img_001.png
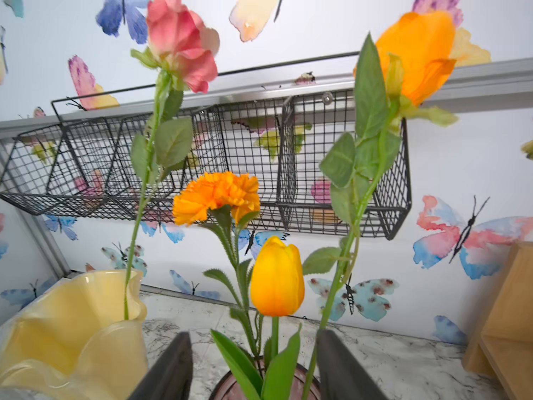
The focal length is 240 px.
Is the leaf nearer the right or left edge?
right
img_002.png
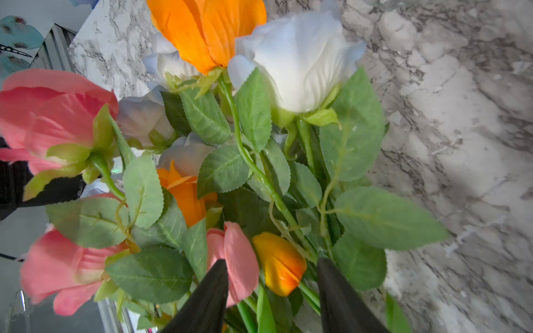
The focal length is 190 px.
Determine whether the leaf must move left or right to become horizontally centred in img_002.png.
right
